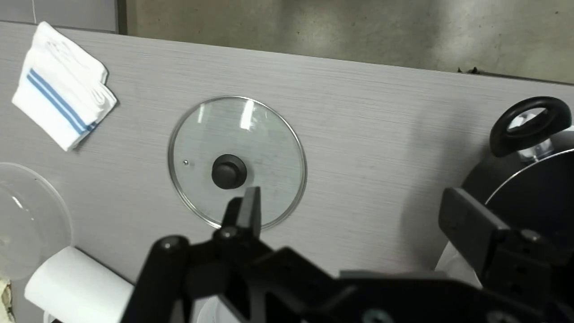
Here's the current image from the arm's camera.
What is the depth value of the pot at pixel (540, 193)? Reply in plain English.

It's 0.470 metres away.

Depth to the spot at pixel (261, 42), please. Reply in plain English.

Around 1.481 metres.

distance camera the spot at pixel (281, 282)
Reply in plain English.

Somewhere near 0.087 metres.

